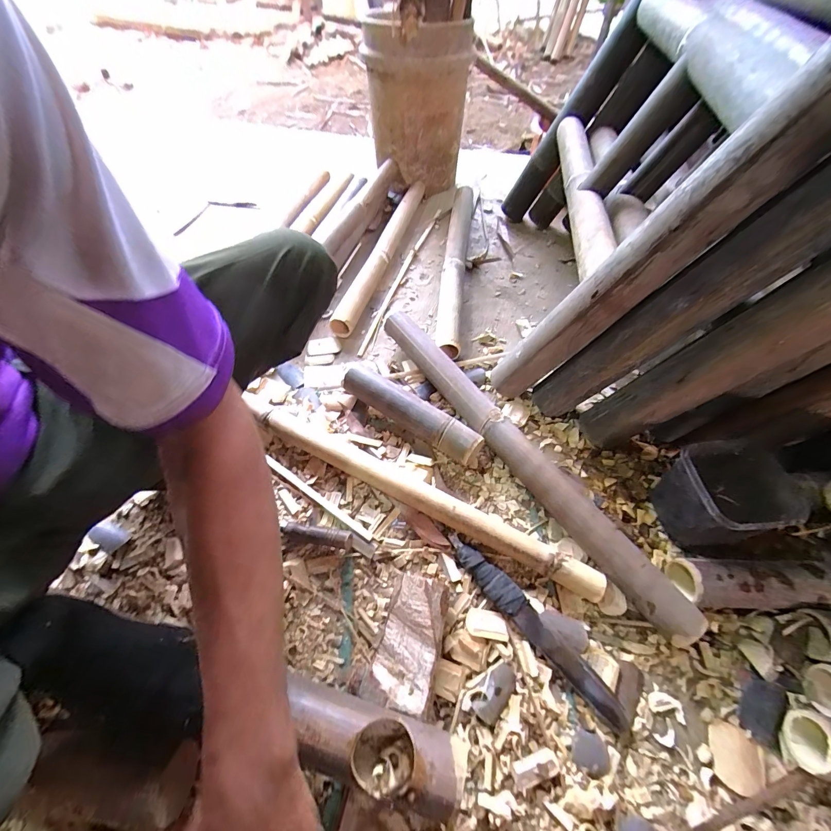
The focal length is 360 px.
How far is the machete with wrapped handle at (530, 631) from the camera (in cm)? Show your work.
Opposite edges: (448, 537), (629, 727)
True size ≈ 33.8 cm
Size in pixels = sqrt((629 - 448)^2 + (727 - 537)^2) = 262 px
Distance from the camera = focal length * true size / size in pixels = 360 * 33.8 / 262 = 46.4 cm
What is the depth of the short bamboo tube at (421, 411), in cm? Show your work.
Opposite edges: (345, 369), (478, 455)
True size ≈ 27.3 cm
Size in pixels = sqrt((478 - 345)^2 + (455 - 369)^2) = 158 px
Distance from the camera = focal length * true size / size in pixels = 360 * 27.3 / 158 = 62.2 cm
